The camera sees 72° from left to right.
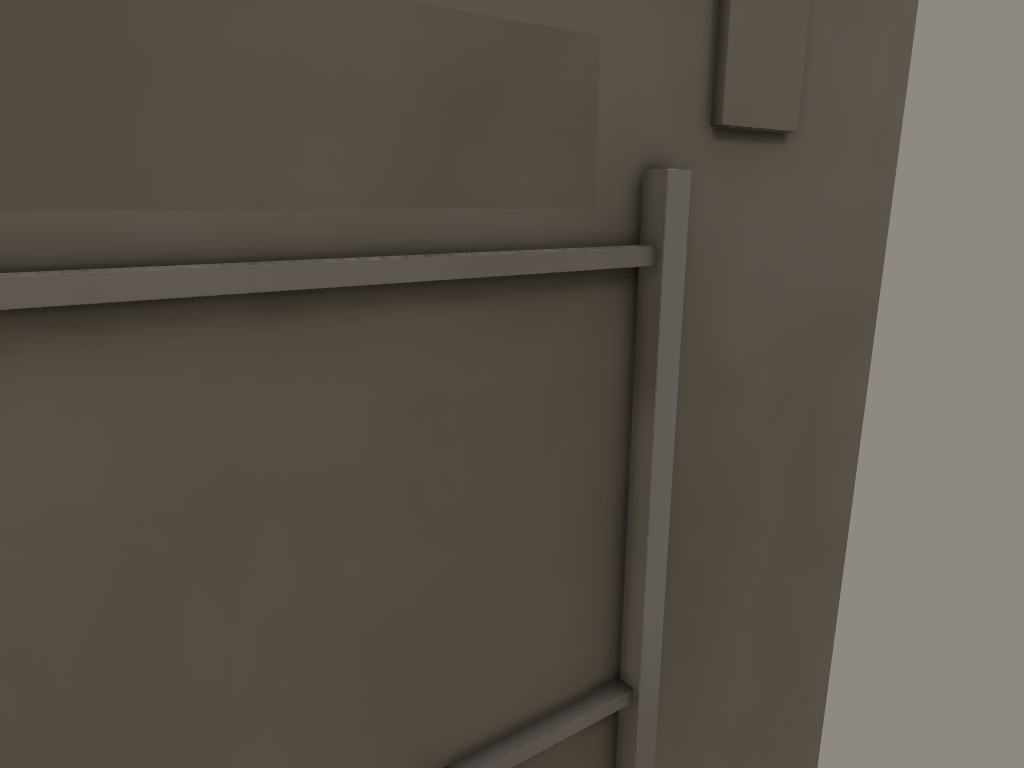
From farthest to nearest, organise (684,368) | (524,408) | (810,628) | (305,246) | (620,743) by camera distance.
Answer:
(810,628), (620,743), (684,368), (524,408), (305,246)

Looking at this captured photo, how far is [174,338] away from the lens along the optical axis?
0.625 m

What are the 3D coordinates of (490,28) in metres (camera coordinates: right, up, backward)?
(-0.023, 0.374, -0.738)

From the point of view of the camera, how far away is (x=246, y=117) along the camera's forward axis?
24.46 inches

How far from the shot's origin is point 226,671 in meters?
0.717

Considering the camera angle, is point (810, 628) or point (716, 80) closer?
point (716, 80)

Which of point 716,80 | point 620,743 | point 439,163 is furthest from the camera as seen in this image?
point 620,743

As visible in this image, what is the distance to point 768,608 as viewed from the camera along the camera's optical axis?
4.257 feet

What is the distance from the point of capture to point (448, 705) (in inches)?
35.38

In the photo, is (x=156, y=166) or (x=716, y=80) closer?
(x=156, y=166)

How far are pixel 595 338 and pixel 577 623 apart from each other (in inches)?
16.28

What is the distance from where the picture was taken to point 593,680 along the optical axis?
3.455 ft

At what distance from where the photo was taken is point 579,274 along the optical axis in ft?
2.873

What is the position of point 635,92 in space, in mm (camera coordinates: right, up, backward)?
(153, 360, -867)

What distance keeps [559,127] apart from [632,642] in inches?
28.96

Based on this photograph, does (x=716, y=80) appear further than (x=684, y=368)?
No

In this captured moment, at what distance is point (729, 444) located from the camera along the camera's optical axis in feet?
3.693

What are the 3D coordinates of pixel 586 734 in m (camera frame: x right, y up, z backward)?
(0.114, -0.534, -1.070)

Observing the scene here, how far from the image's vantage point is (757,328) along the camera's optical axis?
43.51 inches

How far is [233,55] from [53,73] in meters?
0.138

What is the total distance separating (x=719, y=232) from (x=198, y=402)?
0.728m

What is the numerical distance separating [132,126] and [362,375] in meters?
0.301

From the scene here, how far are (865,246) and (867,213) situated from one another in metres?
0.057
